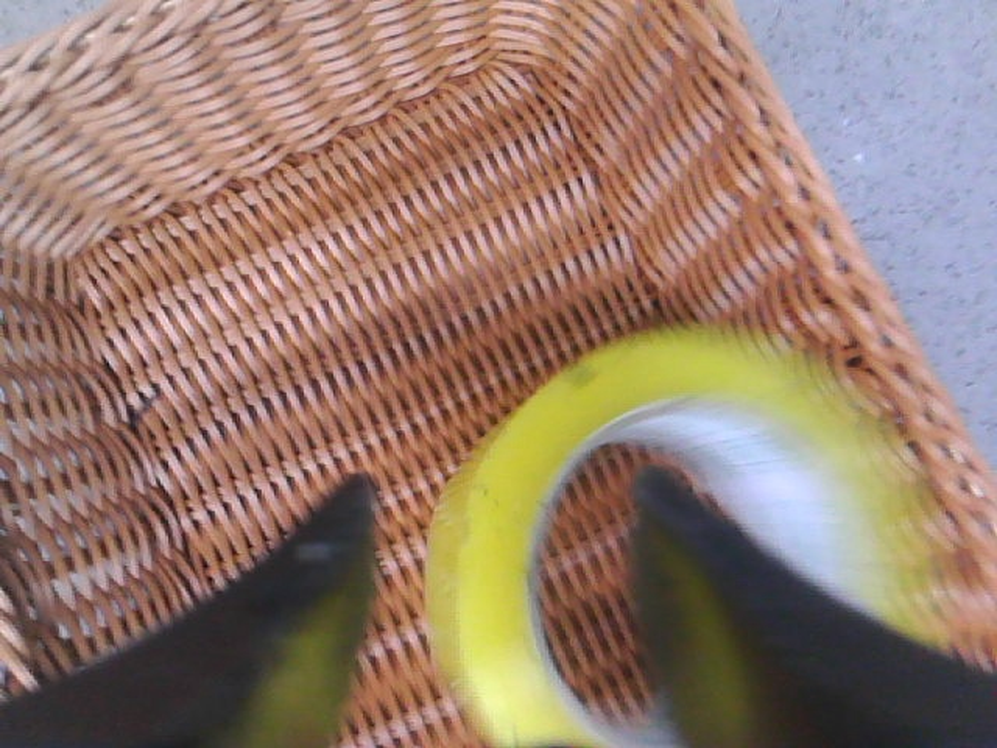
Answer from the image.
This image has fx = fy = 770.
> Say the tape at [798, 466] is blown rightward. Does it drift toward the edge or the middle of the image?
the edge
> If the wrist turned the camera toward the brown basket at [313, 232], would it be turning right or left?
left
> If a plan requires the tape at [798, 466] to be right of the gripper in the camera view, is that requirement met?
yes
